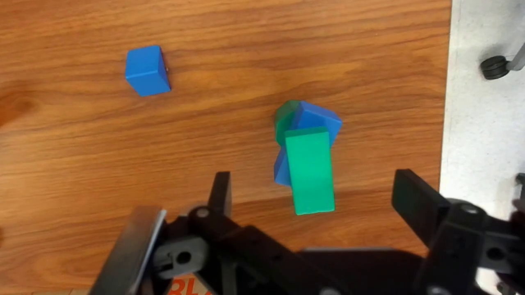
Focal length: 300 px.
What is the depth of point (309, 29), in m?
0.258
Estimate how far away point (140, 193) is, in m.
0.310
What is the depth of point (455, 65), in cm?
100.9
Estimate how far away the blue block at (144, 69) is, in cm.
25.1
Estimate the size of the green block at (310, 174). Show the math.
Actual size ≈ 6.2 cm
Endpoints: (306, 128), (315, 212)
Size in the image = √((315 - 306)² + (212 - 128)²) = 84 px
